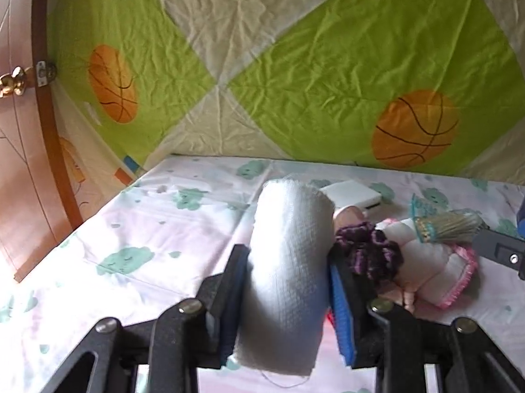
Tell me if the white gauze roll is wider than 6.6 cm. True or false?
False
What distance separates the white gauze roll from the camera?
9.0 cm
